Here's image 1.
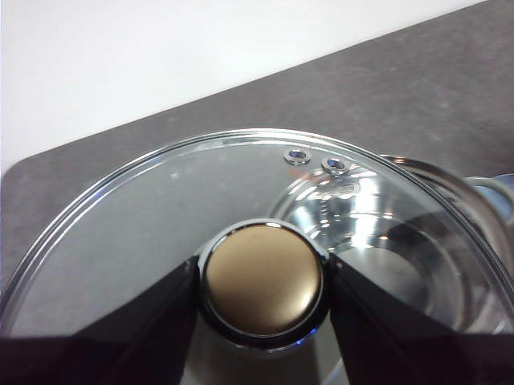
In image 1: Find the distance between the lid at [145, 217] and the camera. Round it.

17 cm

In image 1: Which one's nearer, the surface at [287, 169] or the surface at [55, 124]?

the surface at [287, 169]

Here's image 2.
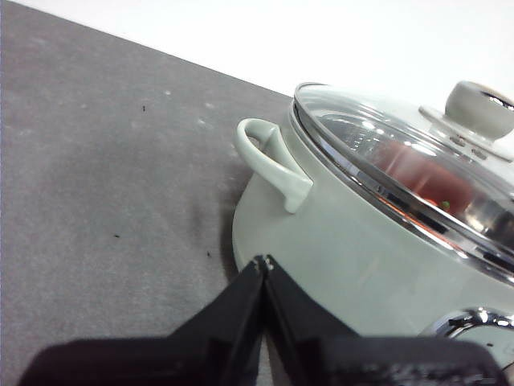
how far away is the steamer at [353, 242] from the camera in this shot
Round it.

19 cm

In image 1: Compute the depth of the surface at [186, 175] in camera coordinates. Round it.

18 cm

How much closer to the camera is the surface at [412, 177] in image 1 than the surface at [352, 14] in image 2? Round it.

55 cm

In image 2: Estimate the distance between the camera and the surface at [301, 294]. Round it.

10 cm

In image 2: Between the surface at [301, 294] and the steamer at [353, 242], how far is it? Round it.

10 cm

